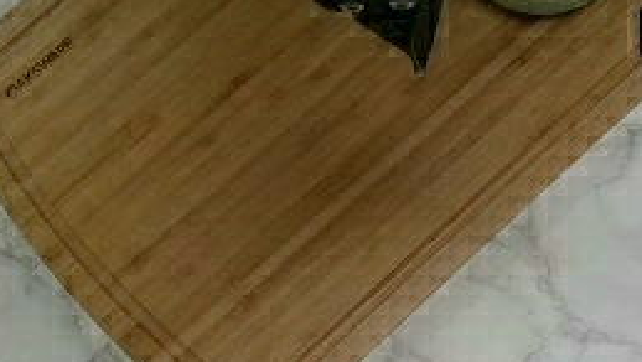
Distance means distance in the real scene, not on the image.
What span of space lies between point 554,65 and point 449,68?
0.196 feet

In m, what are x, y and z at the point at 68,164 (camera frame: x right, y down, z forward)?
(-0.145, -0.009, 0.459)

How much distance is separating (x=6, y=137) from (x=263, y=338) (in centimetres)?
19.3

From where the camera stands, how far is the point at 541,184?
1.402 feet

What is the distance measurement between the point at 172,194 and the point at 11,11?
0.498 ft

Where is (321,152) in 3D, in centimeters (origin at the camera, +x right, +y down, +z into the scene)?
(0.0, -1.6, 44.1)

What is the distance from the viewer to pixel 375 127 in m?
0.44

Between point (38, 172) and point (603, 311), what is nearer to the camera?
point (603, 311)

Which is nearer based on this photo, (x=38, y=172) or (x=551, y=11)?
(x=551, y=11)

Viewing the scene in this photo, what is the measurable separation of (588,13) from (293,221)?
0.21 metres

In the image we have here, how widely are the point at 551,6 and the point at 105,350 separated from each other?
1.049 feet

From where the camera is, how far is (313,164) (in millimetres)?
440

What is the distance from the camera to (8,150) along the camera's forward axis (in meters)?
0.47

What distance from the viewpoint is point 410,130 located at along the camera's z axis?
0.44m

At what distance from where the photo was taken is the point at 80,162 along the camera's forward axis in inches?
18.05

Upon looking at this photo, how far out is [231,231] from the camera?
44.0cm

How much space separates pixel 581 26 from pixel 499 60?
2.01 inches

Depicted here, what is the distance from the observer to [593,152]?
1.449ft

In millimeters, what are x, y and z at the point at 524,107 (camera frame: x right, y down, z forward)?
(116, -42, 432)

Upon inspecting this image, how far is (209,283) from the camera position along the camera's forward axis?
0.44 meters
